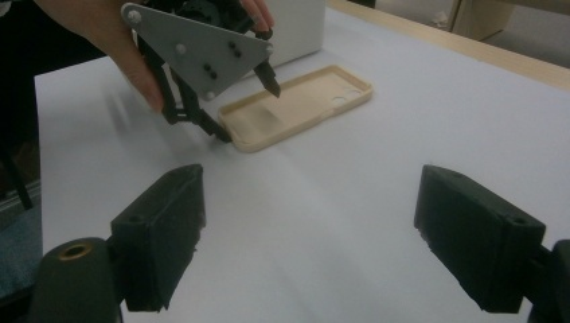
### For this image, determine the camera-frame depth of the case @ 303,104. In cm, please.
33.3

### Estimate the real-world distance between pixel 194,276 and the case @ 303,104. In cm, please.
21.2

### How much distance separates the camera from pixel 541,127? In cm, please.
27.6

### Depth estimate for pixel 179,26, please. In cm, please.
17.2

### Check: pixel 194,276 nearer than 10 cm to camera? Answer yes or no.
No

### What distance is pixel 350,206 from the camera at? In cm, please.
23.3

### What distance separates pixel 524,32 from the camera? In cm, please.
185.9

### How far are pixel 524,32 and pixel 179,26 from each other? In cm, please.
244.2

